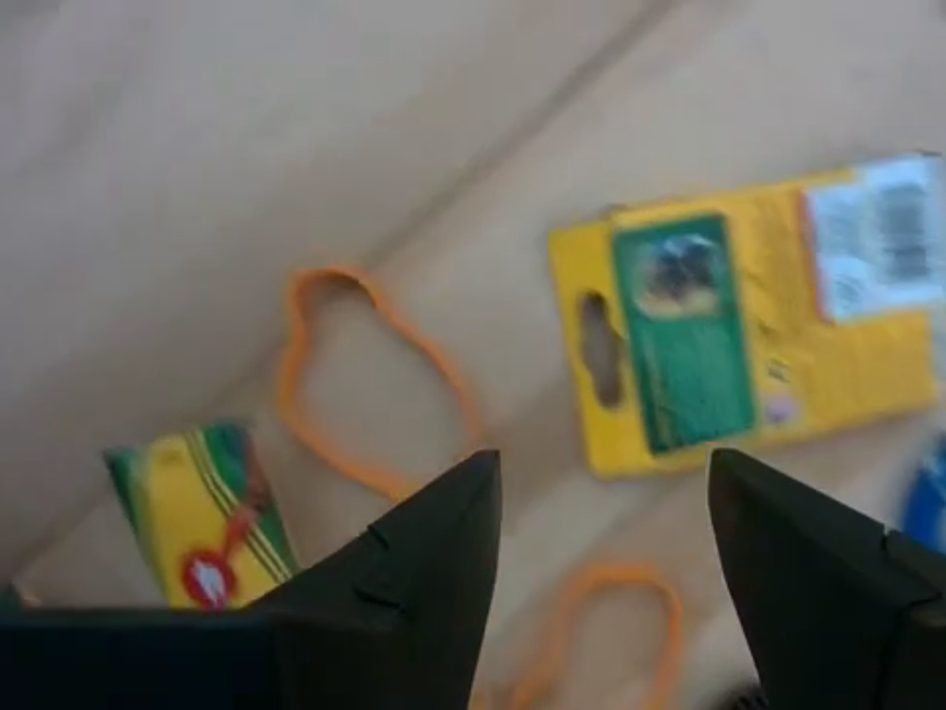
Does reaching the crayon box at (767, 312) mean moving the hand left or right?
In the photo, the crayon box at (767, 312) is found to the right of the gripper.
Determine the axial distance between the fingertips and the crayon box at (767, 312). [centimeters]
The along-axis distance from the fingertips to the crayon box at (767, 312) works out to 7.2 cm.
